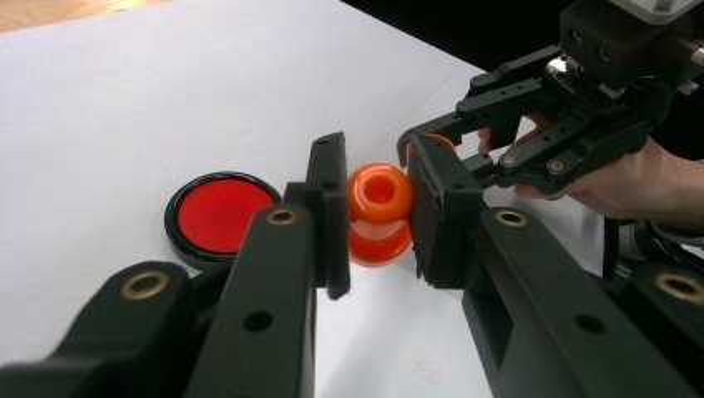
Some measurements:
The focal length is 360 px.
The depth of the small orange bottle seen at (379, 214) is 4 inches.
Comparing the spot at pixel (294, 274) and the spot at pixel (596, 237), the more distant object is the spot at pixel (596, 237).
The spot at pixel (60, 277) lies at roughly 7 inches from the camera.
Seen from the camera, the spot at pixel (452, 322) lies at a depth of 8 inches.
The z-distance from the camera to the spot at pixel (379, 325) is 8 inches.
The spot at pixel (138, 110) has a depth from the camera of 11 inches.
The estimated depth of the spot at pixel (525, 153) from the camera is 7 inches.
